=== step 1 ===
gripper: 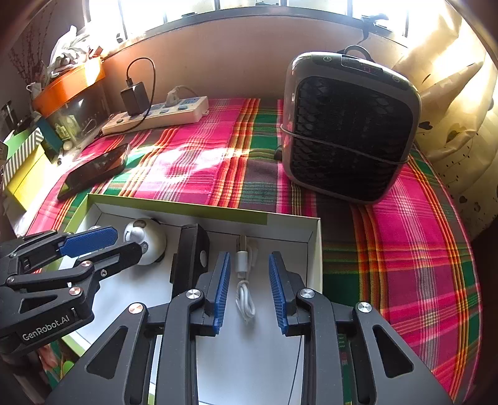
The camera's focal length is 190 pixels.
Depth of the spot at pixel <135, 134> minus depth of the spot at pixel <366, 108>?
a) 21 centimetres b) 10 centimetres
a
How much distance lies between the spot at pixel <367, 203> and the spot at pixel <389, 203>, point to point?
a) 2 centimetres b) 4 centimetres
b
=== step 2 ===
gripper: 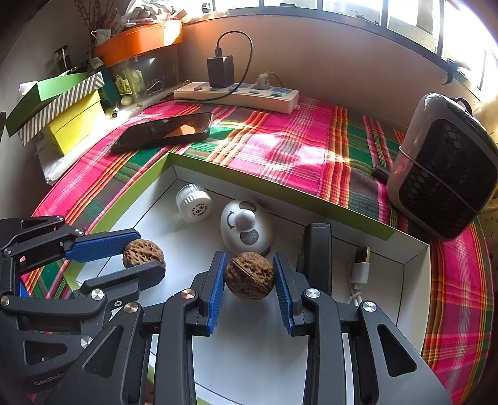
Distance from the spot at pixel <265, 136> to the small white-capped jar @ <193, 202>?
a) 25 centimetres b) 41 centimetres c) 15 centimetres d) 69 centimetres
c
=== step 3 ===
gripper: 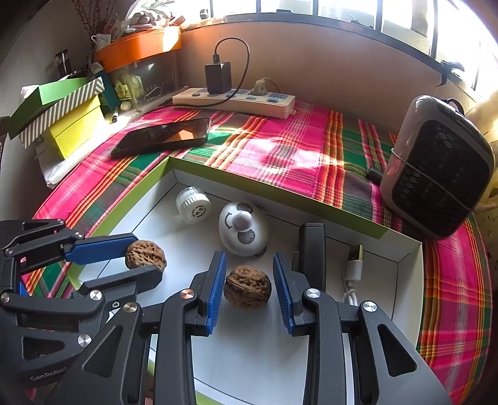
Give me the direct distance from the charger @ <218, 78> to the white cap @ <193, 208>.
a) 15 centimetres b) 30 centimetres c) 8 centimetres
b
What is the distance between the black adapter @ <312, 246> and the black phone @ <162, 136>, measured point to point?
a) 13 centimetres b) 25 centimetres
b
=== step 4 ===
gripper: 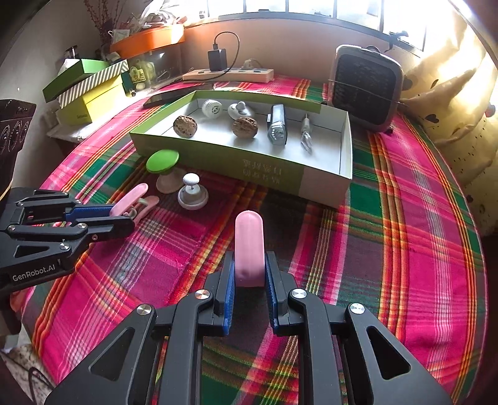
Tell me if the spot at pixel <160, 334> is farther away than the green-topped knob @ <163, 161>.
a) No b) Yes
a
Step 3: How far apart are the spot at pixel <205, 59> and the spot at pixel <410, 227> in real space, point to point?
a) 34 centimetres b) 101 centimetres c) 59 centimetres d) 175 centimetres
c
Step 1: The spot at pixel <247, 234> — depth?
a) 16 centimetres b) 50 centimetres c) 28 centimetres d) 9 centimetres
a
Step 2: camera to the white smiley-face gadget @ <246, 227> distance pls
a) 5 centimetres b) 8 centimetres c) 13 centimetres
c
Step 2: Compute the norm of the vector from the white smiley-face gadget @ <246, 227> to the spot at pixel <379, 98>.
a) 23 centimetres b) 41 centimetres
b
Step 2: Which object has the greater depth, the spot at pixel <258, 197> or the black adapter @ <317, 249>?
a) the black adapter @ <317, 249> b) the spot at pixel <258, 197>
b
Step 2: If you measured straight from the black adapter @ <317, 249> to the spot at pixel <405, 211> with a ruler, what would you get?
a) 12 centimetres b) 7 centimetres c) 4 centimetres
a
